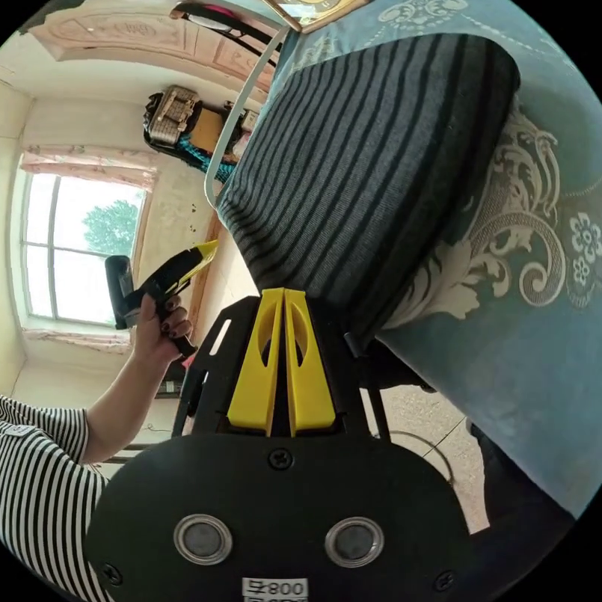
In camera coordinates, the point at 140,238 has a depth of 235 centimeters.
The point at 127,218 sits 215 centimeters from the camera.
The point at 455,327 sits 16 centimeters from the camera.
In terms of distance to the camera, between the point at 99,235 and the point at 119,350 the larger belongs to the point at 119,350.
